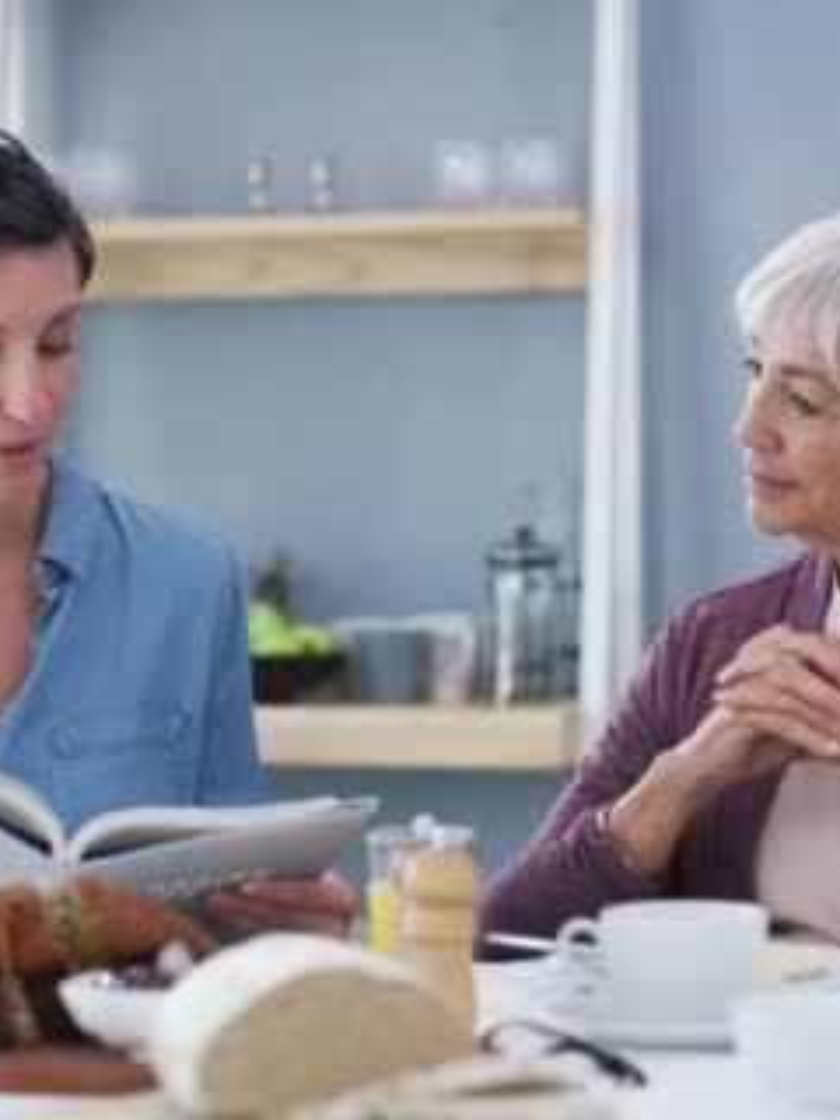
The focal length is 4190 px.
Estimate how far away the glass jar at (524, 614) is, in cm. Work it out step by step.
Opposite edges: (523, 523), (523, 702)
Real size ≈ 17.5 cm
Size in pixels = 702 − 523 = 179 px
Distance from the camera = focal length × real size ÷ size in pixels = 4190 × 17.5 ÷ 179 = 409.6 cm
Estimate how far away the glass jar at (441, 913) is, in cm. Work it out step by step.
Opposite edges: (466, 827), (466, 1027)
Real size ≈ 10.1 cm
Size in pixels = 1027 − 827 = 200 px
Distance from the camera = focal length × real size ÷ size in pixels = 4190 × 10.1 ÷ 200 = 211.6 cm
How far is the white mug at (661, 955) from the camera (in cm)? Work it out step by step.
Opposite edges: (556, 958), (765, 958)
Real size ≈ 10.5 cm
Size in pixels = 765 − 556 = 209 px
Distance from the camera = focal length × real size ÷ size in pixels = 4190 × 10.5 ÷ 209 = 210.5 cm
